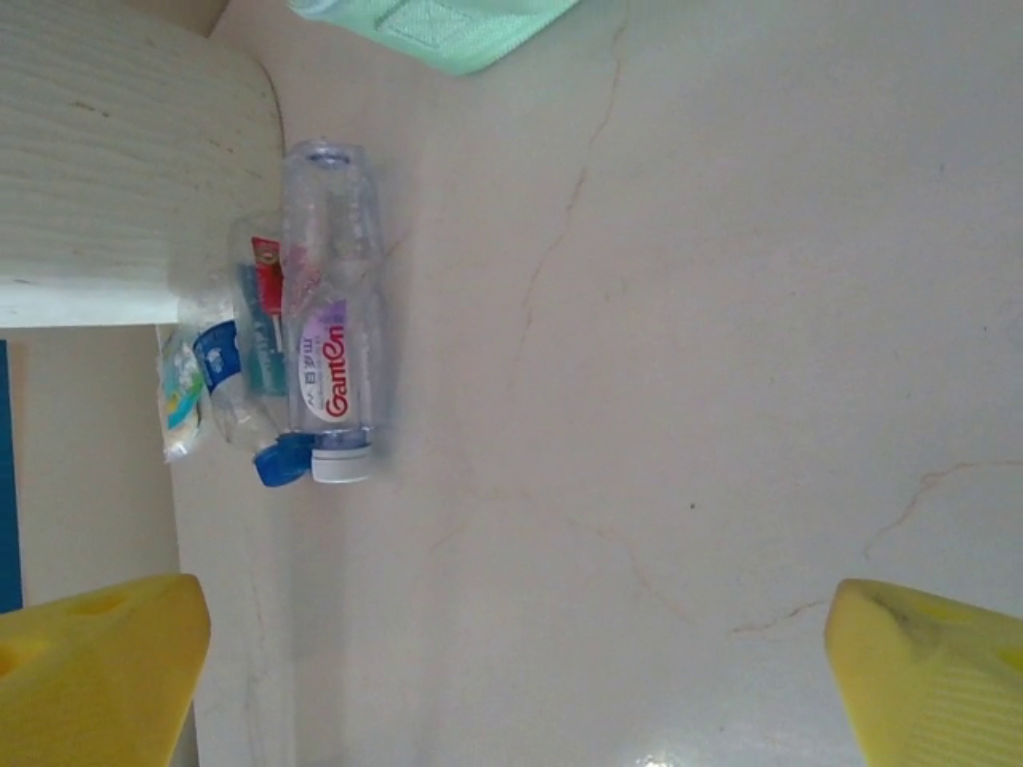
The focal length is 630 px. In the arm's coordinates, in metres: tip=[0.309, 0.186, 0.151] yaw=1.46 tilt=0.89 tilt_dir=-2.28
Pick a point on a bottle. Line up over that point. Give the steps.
Bottle: at (331, 254)
Going straight down, the gripper lands at: (841, 490)
Offset right in the picture ~ -0.235 m
Offset up in the picture ~ 0.098 m
Picture right, in the arm's axes = (cos(yaw), sin(yaw)) = (cos(1.46), sin(1.46)) = (0.111, 0.994)
Picture up, in the arm's axes = (-sin(yaw), cos(yaw)) = (-0.994, 0.111)
Move = offset right * picture right + offset up * picture up = -0.235 * (0.111, 0.994) + 0.098 * (-0.994, 0.111) = (-0.123, -0.223) m
New position = tip + move = (0.309, 0.186) + (-0.123, -0.223) = (0.186, -0.037) m
Distance to move = sqrt((-0.123)**2 + (-0.223)**2) = 0.255 m
Already lined up (within 0.02 m)? 0.255 >= 0.02, so no
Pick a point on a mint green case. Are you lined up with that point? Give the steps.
Mint green case: at (459, 35)
Going straight down, the gripper lands at: (841, 490)
Offset right in the picture ~ -0.143 m
Offset up in the picture ~ 0.181 m
Picture right, in the arm's axes = (cos(yaw), sin(yaw)) = (cos(1.46), sin(1.46)) = (0.111, 0.994)
Picture up, in the arm's axes = (-sin(yaw), cos(yaw)) = (-0.994, 0.111)
Move = offset right * picture right + offset up * picture up = -0.143 * (0.111, 0.994) + 0.181 * (-0.994, 0.111) = (-0.196, -0.122) m
New position = tip + move = (0.309, 0.186) + (-0.196, -0.122) = (0.113, 0.064) m
Distance to move = sqrt((-0.196)**2 + (-0.122)**2) = 0.231 m
Lined up (within 0.02 m)? 0.231 >= 0.02, so no
